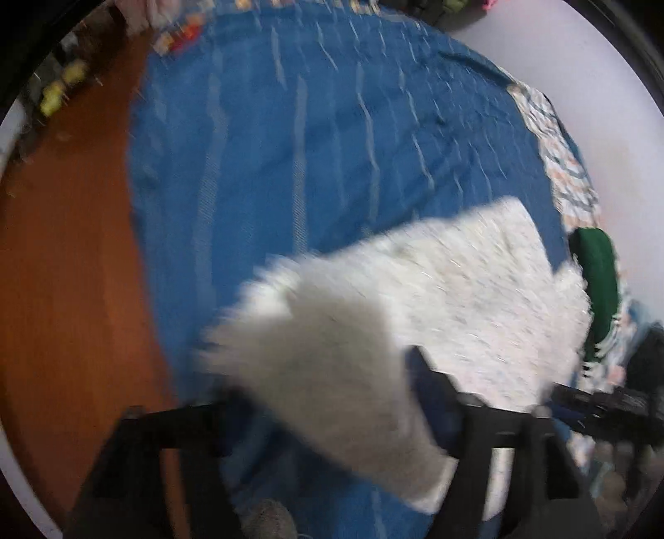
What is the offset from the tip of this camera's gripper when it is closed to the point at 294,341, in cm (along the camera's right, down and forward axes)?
(-2.4, 0.5, 3.0)

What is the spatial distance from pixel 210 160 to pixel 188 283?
10.7cm

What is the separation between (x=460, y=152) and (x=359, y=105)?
146 millimetres

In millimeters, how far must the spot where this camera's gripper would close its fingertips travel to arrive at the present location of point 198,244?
127

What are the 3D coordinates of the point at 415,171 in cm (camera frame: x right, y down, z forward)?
(8.5, -11.1, 23.5)

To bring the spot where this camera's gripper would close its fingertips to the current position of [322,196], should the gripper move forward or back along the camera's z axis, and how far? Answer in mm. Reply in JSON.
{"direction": "forward", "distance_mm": 67}

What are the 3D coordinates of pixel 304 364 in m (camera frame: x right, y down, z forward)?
(-0.018, 0.055, 0.158)

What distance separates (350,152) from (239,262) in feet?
0.45

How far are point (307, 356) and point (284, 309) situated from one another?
0.03 m

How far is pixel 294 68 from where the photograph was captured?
21.7 cm

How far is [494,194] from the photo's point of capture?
0.928ft

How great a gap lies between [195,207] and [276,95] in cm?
14.2

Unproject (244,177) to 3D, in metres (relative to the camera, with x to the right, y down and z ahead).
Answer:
(-0.071, -0.082, 0.185)

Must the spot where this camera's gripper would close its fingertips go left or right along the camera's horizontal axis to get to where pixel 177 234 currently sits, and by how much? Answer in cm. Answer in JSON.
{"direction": "left", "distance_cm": 12.3}

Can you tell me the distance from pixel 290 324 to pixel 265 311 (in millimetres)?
19

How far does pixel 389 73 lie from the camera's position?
260 millimetres

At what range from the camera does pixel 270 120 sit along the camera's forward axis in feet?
0.65

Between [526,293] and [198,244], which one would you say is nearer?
[198,244]

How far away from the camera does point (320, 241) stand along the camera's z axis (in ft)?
0.63

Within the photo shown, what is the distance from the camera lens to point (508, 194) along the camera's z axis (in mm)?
299

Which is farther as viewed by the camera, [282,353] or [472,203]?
[472,203]

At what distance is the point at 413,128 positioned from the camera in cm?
24.8

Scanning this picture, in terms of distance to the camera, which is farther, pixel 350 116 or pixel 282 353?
pixel 350 116

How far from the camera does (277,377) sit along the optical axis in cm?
15.5

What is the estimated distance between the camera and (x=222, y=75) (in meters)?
0.20
